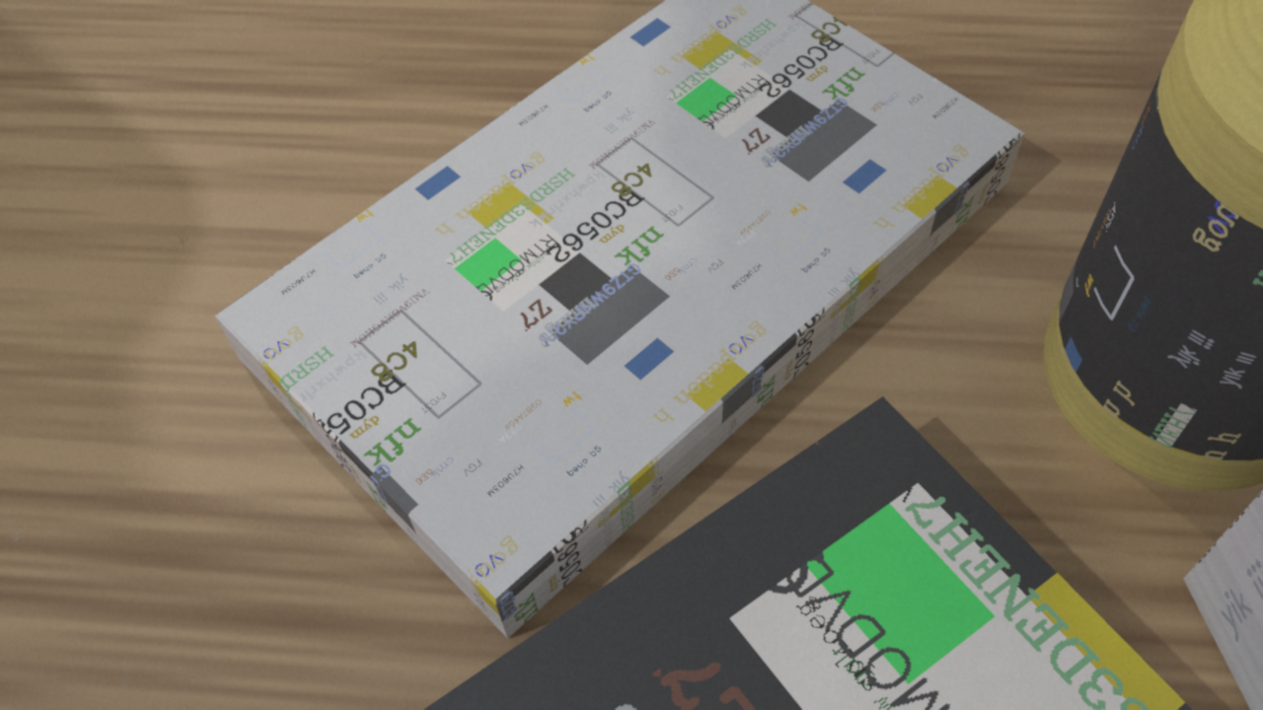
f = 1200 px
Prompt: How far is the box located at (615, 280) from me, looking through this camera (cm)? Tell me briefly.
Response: Roughly 29.0 cm from the viewpoint.

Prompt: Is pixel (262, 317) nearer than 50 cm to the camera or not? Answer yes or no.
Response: Yes

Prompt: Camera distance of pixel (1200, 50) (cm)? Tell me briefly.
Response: Somewhere near 21.1 cm.

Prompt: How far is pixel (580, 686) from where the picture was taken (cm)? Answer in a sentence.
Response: That's 23.5 cm.

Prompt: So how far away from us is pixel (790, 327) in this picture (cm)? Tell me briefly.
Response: Estimated at 28.0 cm.

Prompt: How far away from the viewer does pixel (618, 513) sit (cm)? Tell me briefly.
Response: 26.5 cm.

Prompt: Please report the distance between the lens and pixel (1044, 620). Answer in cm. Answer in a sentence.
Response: It's roughly 23.9 cm from the lens.

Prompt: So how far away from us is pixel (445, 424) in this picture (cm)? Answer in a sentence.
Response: It's about 26.9 cm away.

